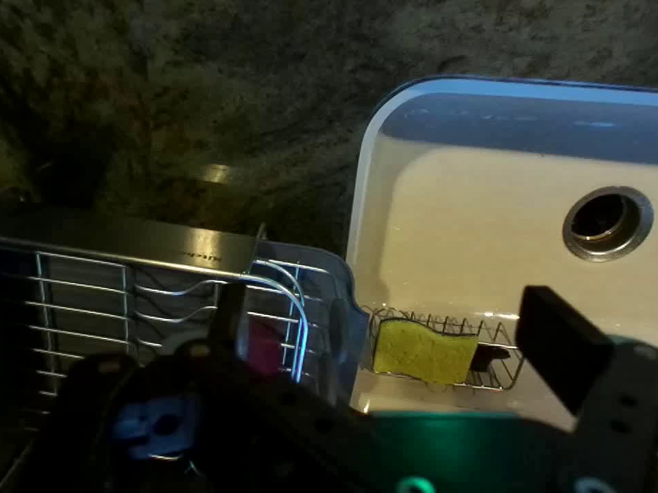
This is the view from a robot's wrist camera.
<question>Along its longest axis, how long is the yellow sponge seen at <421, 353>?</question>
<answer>Measured along its longest side, the yellow sponge seen at <421, 353> is about 115 mm.</answer>
